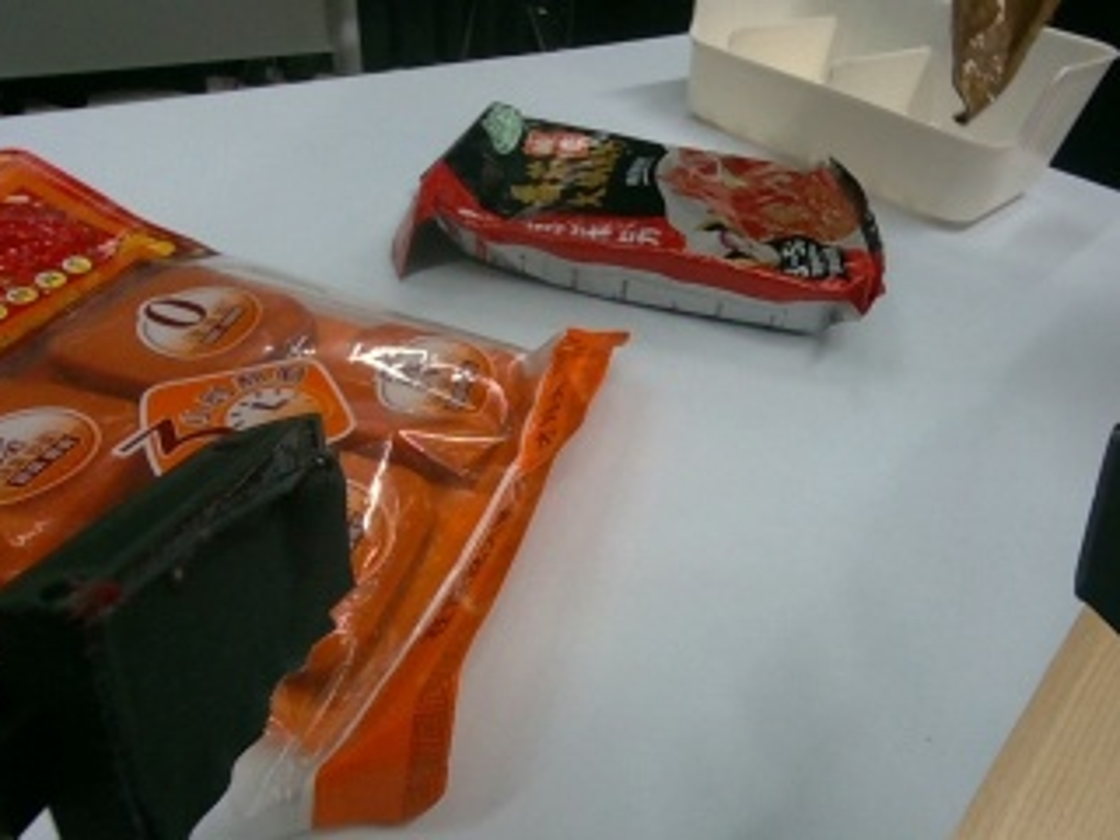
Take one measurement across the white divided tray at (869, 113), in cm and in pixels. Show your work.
Actual span: about 23.2 cm
Opposite edges: (694, 45), (1063, 141)
Apparent span = sqrt((1063 - 694)^2 + (141 - 45)^2) = 381 px
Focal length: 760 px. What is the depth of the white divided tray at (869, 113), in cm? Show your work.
Depth = focal length * actual span / apparent span = 760 * 23.2 / 381 = 46.3 cm
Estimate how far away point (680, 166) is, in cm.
37.3
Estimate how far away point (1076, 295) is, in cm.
39.4
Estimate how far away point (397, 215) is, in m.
0.355
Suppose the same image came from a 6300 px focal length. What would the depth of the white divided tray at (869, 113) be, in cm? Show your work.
Depth = focal length * actual span / apparent span = 6300 * 23.2 / 381 = 383.6 cm
